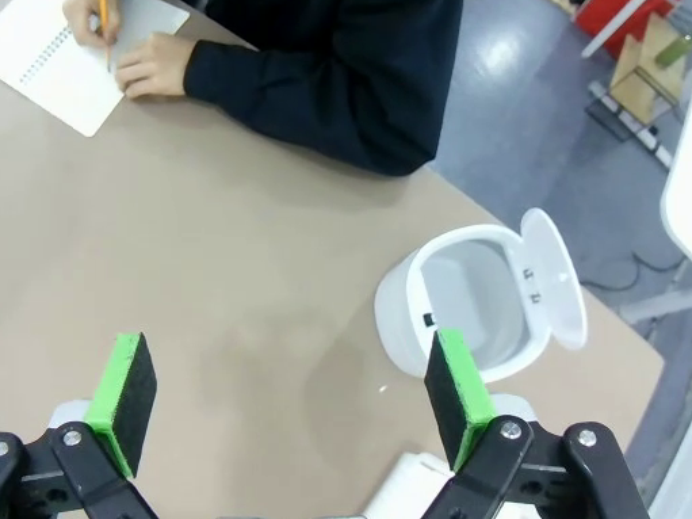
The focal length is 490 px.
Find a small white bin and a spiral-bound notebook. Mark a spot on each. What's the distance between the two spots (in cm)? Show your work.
Small white bin: pixel (488, 282), depth ≈ 50.1 cm
Spiral-bound notebook: pixel (27, 46), depth ≈ 54.8 cm
Gap across the image ≈ 65.4 cm
Depth gap = 54.8 − 50.1 = 4.7 cm
Total distance = √(gap across the image² + depth gap²) = √(65.4² + 4.7²) = 65.6 cm
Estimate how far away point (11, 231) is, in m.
0.491
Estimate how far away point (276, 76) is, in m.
0.504
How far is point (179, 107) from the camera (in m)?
0.554
